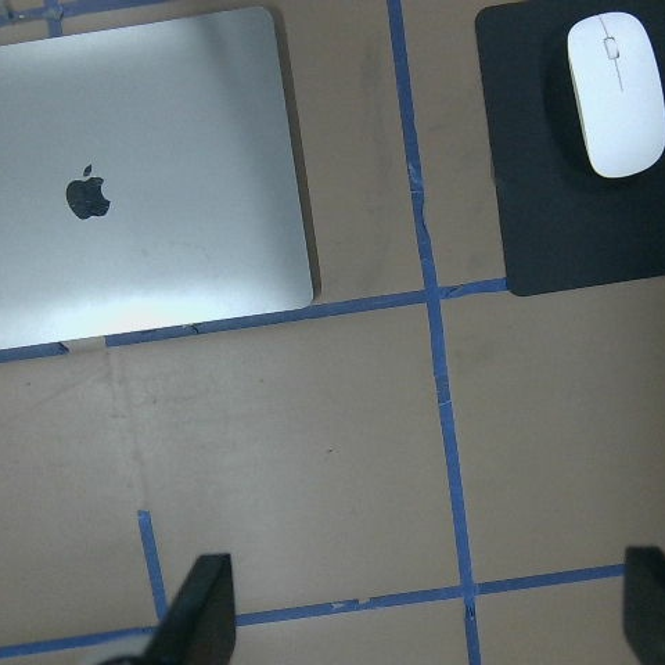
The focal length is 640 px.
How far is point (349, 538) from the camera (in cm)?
51.4
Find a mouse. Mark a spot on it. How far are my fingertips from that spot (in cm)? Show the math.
Where the fingertips would meet: at (424, 564), depth ~ 16.0 cm
Mouse: at (613, 63), depth ~ 44.3 cm
Forward = object depth - fingertip depth = 44.3 - 16.0 = 28.3 cm
Right of the fingertips ~ 15.1 cm
Down from the fingertips ~ -24.3 cm
Total distance = sqrt(forward**2 + right**2 + down**2) = sqrt(28.3**2 + 15.1**2 + (-24.3)**2) = 40.2 cm
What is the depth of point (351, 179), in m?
0.475
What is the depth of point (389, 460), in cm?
50.5
